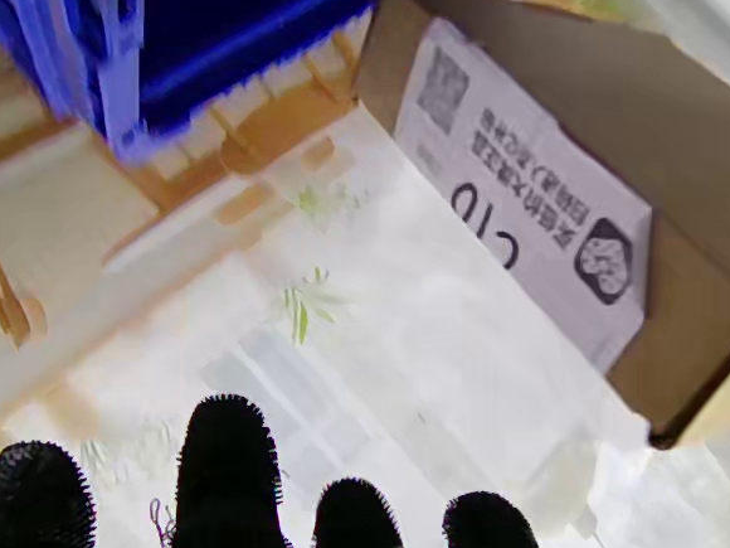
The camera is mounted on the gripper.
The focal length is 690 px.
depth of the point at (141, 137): 11 in
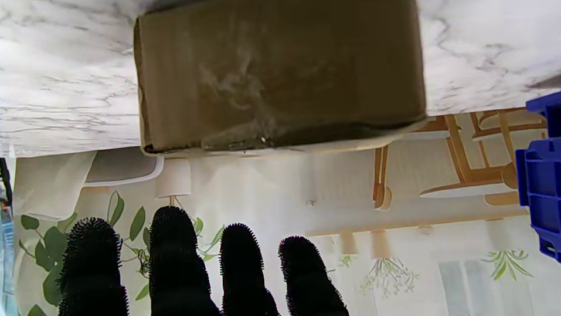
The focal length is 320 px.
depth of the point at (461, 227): 24 in
